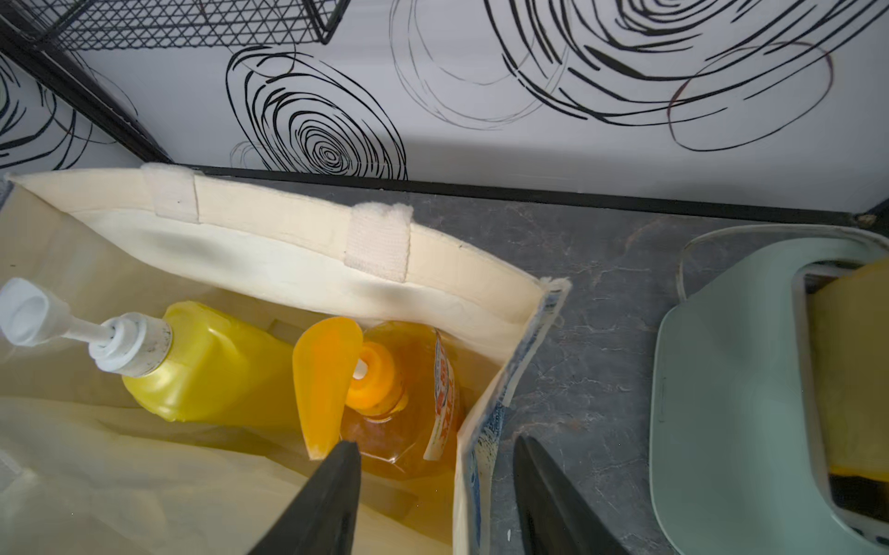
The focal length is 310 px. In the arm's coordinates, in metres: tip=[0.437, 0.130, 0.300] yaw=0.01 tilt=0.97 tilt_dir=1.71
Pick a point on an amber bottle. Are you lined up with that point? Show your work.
Amber bottle: at (399, 422)
Going straight down, the gripper lands at: (446, 454)
Error right in the picture ≈ -0.038 m
Error up in the picture ≈ 0.015 m
Picture right, in the arm's axes = (cos(yaw), sin(yaw)) = (cos(0.01), sin(0.01)) = (1.000, 0.010)
Picture up, in the arm's axes = (-sin(yaw), cos(yaw)) = (-0.010, 1.000)
Move = error right × picture right + error up × picture up = -0.038 × (1.000, 0.010) + 0.015 × (-0.010, 1.000) = (-0.038, 0.015) m
Target = tip + move = (0.437, 0.130) + (-0.038, 0.015) = (0.399, 0.145) m
Length of the move = √((-0.038)² + 0.015²) = 0.041 m
Lined up (within 0.02 m)? 0.041 ≥ 0.02, so no
